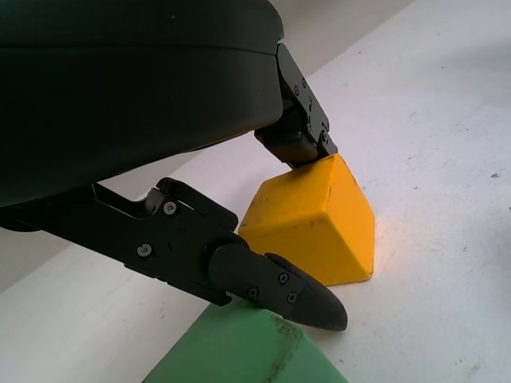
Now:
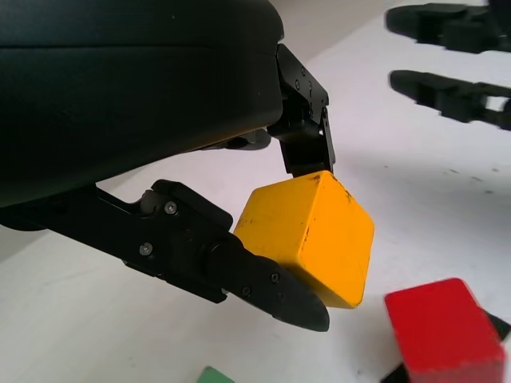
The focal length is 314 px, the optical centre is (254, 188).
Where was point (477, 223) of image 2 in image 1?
out of view
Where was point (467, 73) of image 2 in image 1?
out of view
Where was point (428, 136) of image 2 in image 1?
out of view
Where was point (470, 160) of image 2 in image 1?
out of view
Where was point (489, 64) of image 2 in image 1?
out of view
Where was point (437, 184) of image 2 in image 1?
out of view
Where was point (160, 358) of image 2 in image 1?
[182, 315]
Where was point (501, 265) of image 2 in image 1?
out of view
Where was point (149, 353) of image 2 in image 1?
[171, 309]
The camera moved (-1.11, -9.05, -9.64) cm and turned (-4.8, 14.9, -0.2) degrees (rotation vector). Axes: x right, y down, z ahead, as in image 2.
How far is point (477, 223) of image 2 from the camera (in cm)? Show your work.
Same point in image 1: out of view, so can't triangulate
Depth by eye ≈ 25.8 cm
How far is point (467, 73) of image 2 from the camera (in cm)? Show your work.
Same point in image 1: out of view, so can't triangulate
Depth by eye ≈ 39.3 cm
